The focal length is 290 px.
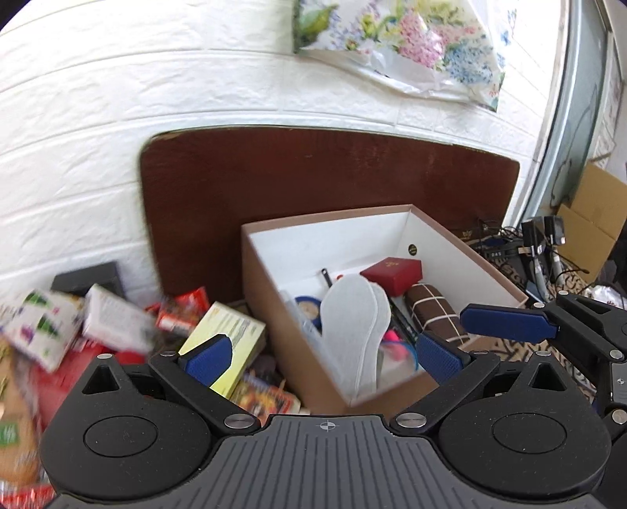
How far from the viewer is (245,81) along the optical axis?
28.3 cm

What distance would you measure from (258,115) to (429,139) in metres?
0.301

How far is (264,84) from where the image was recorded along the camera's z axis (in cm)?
29.8

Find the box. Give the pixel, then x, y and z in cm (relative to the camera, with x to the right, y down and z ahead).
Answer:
(274, 309), at (-5.1, 4.5, 29.7)

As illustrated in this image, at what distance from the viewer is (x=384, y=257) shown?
0.545 metres

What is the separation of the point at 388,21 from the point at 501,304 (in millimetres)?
420

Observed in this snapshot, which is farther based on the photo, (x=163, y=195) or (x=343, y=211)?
(x=343, y=211)

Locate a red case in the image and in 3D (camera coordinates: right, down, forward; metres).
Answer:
(392, 274), at (0.101, 0.013, 0.431)

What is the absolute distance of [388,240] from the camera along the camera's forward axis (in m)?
0.525

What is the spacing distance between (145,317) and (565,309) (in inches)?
16.78

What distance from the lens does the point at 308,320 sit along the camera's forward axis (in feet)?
1.251

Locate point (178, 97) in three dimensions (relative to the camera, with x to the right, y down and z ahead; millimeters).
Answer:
(-162, -186, 254)

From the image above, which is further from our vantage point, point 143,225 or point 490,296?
point 490,296

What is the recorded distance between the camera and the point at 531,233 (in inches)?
19.66

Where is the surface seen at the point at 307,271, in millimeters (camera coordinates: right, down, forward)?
(-27, 9, 471)

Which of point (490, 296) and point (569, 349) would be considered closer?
point (569, 349)

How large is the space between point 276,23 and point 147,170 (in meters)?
0.228

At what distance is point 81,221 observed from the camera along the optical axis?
0.260 metres

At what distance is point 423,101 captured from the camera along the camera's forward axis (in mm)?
426
